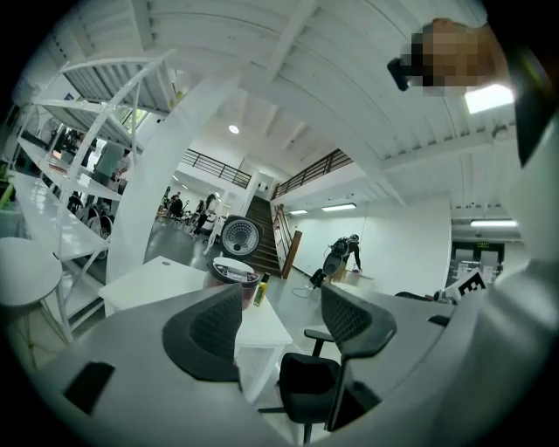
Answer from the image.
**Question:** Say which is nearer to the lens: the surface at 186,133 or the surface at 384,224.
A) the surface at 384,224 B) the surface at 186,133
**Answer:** B

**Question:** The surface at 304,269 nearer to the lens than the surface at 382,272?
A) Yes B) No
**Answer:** B

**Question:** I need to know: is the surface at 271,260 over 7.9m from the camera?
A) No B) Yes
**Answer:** A

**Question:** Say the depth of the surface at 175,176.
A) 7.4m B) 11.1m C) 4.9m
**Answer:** C

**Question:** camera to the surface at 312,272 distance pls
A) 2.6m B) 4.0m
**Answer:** B

